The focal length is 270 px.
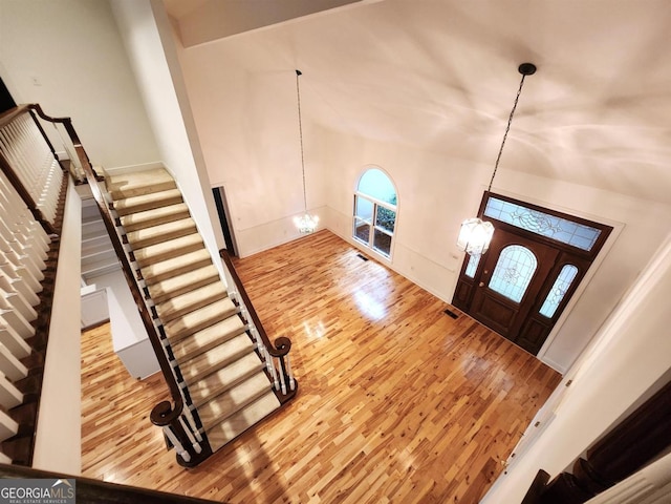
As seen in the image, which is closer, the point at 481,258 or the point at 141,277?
the point at 141,277

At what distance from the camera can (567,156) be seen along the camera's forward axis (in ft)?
9.49

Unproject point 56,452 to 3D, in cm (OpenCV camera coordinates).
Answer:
(-119, 85, 116)

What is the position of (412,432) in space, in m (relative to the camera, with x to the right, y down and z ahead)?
(0.96, 2.24, 3.39)

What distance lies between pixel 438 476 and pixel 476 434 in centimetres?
74

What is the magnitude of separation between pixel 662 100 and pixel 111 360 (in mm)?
6733

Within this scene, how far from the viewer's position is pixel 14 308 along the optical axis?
4.40 feet

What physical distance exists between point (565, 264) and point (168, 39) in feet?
17.6

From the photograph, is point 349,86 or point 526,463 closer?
point 526,463

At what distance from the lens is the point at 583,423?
90 cm

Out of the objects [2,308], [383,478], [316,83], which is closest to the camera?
[2,308]

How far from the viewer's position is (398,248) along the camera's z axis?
6.00 meters

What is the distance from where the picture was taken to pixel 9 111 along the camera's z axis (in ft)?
8.01

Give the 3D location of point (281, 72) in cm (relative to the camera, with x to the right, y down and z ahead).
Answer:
(-90, -300, 457)

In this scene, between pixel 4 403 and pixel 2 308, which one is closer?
pixel 4 403

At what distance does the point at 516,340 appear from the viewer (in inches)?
176

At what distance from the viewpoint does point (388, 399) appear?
3.72 m

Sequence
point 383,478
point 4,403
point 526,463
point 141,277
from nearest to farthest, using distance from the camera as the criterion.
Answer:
point 4,403
point 526,463
point 383,478
point 141,277

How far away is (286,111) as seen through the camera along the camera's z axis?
229 inches

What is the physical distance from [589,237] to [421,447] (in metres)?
3.31

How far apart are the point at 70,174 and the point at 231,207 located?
2636mm

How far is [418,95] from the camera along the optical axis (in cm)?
302

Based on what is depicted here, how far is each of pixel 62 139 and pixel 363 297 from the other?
19.3 feet
